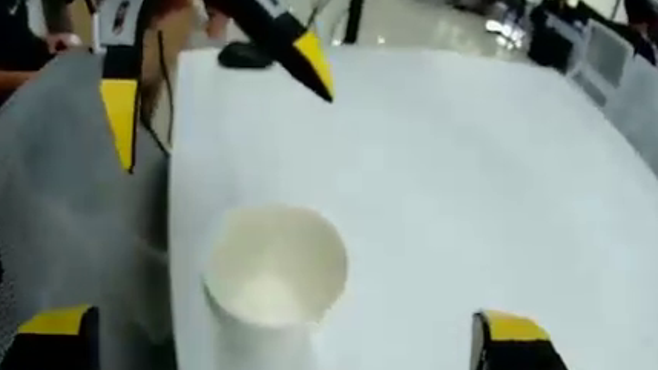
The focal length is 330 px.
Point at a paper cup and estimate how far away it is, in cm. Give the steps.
Location: (276, 266)
Edges: (207, 267), (345, 267)
Span in the image = 345 - 207 = 138 px
Actual span ≈ 7.0 cm
Depth = focal length × actual span / span in the image = 330 × 7.0 / 138 = 16.7 cm
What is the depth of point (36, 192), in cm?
18.1
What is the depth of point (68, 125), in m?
0.226
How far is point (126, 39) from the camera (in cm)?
15.9
